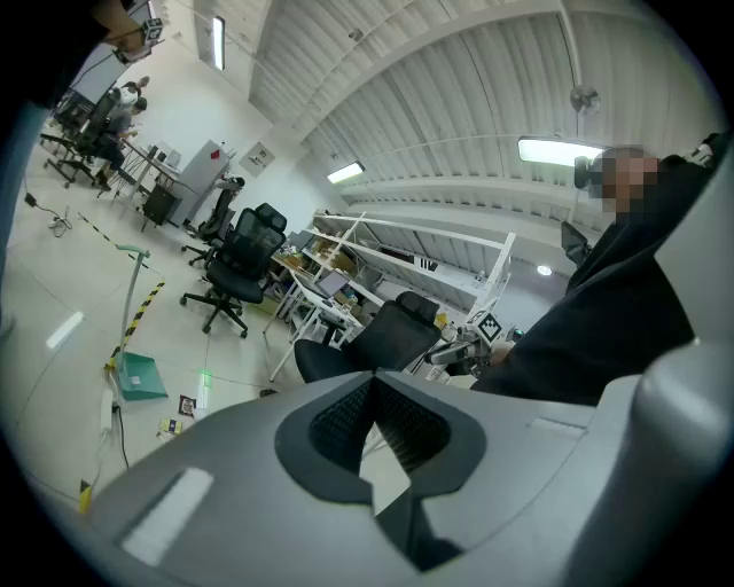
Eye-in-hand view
Between the point at <248, 295> and the point at <272, 294>, the more distant from the lens is the point at <272, 294>.
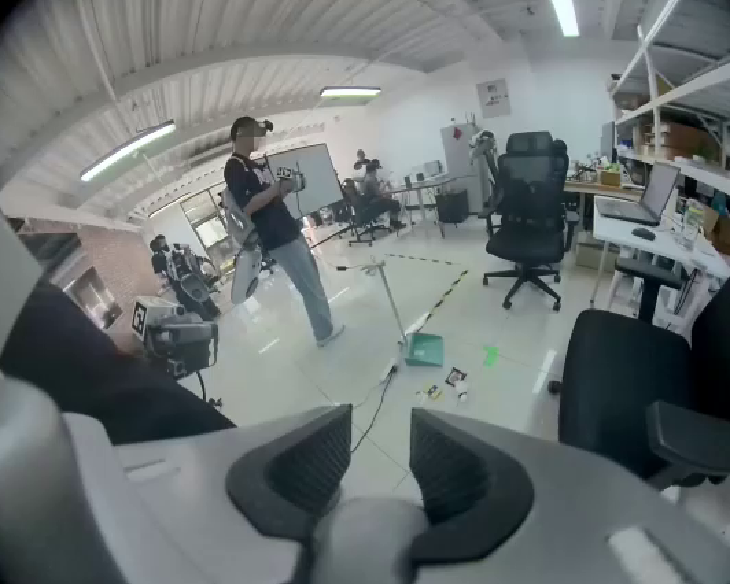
Between the point at <460, 255> and the point at <264, 384>, the more distant from the lens is the point at <460, 255>.
